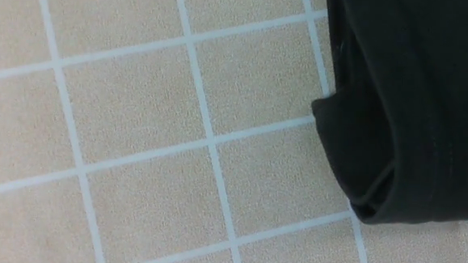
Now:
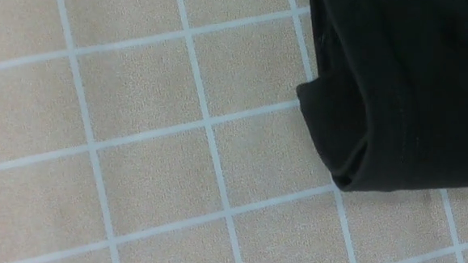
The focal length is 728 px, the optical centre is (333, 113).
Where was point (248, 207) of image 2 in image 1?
[256, 237]
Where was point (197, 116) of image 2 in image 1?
[199, 134]
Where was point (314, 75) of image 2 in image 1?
[330, 88]
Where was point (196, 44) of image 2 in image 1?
[199, 52]
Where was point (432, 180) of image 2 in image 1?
[463, 211]
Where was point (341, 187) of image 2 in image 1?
[362, 217]
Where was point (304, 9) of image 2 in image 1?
[320, 12]
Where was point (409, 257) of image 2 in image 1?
out of view
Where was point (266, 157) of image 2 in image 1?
[277, 181]
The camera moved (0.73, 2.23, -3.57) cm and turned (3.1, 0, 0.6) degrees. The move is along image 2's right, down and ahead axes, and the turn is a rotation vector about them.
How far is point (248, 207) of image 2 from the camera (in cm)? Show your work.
Match in image 1: (256, 237)
Lens distortion: small
With the camera's turn undone = (256, 237) rotated by (-3.1, 0, -0.6) degrees = (257, 279)
Shift in y = 279 − 207 = 72 px
Pixels from centre = 279 − 113 = 166 px
Depth = (focal length × move down − pixels from centre × move ahead) / shift = (728 × 2.23 − 166 × (-3.57)) / 72 = (1623.44 − (-592.62)) / 72 = 2216.06 / 72 = 30.8 cm
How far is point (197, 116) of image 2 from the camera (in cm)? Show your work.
Match in image 1: (199, 134)
Lens distortion: small
With the camera's turn undone = (199, 134) rotated by (-3.1, 0, -0.6) degrees = (199, 175)
Shift in y = 175 − 116 = 59 px
Pixels from centre = 175 − 113 = 62 px
Depth = (focal length × move down − pixels from centre × move ahead) / shift = (728 × 2.23 − 62 × (-3.57)) / 59 = (1623.44 − (-221.34)) / 59 = 1844.78 / 59 = 31.3 cm
